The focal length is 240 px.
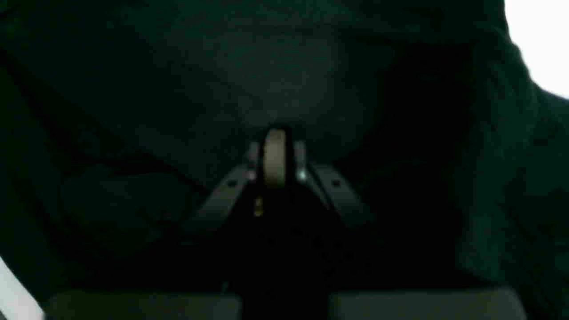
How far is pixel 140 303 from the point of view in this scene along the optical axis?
34 millimetres

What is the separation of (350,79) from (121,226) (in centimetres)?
14.4

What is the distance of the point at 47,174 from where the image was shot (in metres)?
0.13

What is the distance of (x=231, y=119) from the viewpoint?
12.7 centimetres

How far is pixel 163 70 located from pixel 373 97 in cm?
10.5

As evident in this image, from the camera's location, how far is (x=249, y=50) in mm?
118

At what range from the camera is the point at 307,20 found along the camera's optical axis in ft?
0.37

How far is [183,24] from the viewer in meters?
0.12

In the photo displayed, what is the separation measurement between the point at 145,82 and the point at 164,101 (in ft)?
0.04

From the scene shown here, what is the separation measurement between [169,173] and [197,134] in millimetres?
27

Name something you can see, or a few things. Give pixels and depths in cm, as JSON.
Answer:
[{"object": "t-shirt", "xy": [178, 67], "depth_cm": 12.1}]

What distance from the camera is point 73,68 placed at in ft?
0.40

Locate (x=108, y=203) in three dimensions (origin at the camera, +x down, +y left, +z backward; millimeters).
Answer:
(23, 95, -131)

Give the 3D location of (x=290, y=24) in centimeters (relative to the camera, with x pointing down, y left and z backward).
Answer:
(-6.4, -0.2, -11.4)

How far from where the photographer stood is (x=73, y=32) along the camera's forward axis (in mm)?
119
